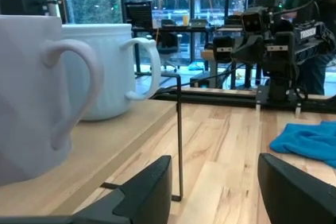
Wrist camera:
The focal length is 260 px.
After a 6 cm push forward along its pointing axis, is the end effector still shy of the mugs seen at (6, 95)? no
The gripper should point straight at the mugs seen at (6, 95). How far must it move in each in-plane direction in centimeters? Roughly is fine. 11 cm to the left / 2 cm up
